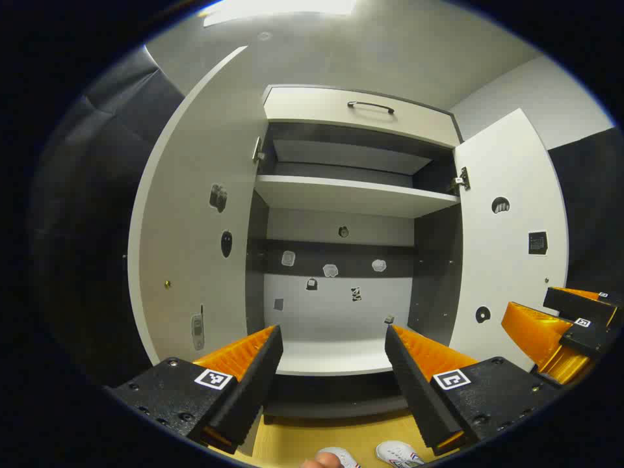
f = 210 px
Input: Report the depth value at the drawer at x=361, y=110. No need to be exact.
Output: It's 41 centimeters away.
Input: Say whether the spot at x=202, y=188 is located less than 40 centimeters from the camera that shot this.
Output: yes
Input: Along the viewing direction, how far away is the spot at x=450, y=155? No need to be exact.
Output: It's roughly 40 centimeters from the lens.
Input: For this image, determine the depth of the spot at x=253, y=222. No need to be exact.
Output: It's 43 centimeters away.
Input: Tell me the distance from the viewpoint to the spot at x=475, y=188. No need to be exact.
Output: Roughly 32 centimeters.
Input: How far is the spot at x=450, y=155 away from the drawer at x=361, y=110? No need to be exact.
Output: That's roughly 26 centimeters.
